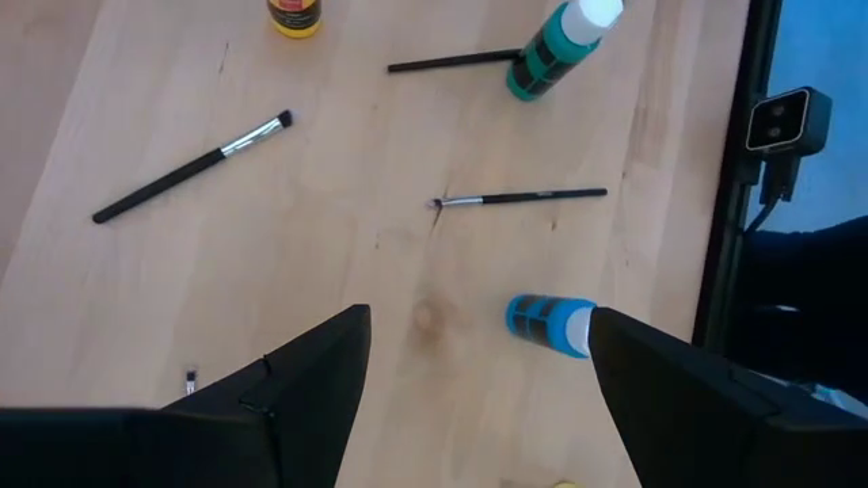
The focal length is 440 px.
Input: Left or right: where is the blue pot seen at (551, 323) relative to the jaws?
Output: Right for the blue pot.
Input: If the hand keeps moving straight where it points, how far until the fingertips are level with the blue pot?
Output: 12.9 centimetres forward.
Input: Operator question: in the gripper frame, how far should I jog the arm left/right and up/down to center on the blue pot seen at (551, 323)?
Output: Move 5.5 centimetres right and 7.3 centimetres down.
